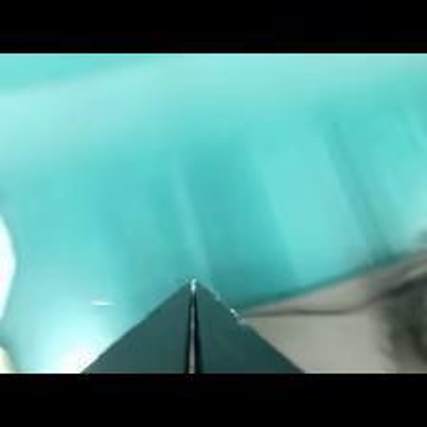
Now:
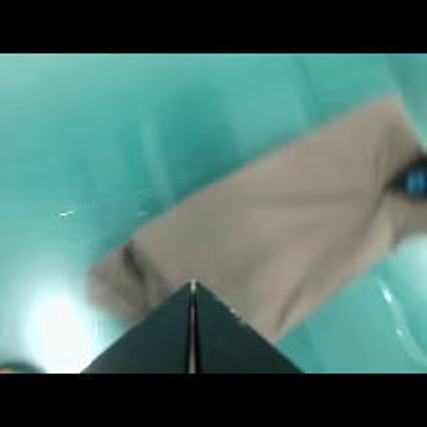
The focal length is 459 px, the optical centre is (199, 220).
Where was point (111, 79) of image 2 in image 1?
[170, 166]
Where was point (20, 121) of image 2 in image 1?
[77, 204]
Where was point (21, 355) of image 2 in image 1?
out of view
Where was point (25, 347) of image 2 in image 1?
out of view
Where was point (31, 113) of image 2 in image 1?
[89, 196]
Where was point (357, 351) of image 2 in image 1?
out of view
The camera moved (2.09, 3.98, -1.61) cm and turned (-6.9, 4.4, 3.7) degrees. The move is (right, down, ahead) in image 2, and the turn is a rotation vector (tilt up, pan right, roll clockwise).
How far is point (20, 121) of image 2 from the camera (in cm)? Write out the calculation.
In image 1: (77, 204)
Lens distortion: small
Without the rotation = (77, 204) rotated by (6.9, -4.4, -3.7) degrees = (34, 157)
Disparity in y = 157 - 121 = 36 px
Pixels from centre = 157 - 220 = -63 px
Depth = (focal length · move down - pixels from centre · move ahead) / disparity = (459 · 3.98 - (-63) · (-1.61)) / 36 = (1826.82 - 101.43) / 36 = 1725.39 / 36 = 47.9 cm
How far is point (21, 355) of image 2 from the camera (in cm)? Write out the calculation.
In image 1: out of view, so can't triangulate
Depth by eye ≈ 45.0 cm
